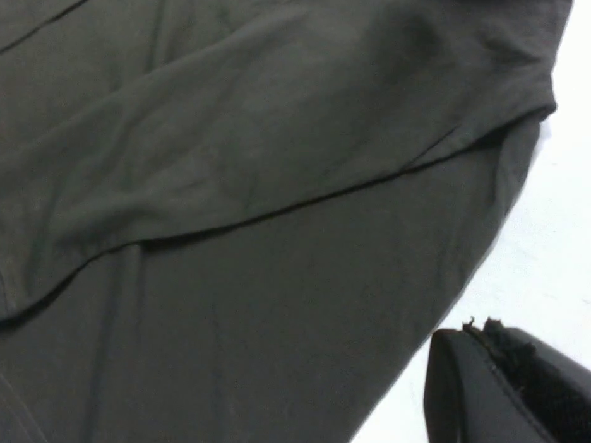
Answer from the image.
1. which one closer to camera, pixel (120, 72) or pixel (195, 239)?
pixel (195, 239)
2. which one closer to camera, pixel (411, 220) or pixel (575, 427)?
pixel (575, 427)
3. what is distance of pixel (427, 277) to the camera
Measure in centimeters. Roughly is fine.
35
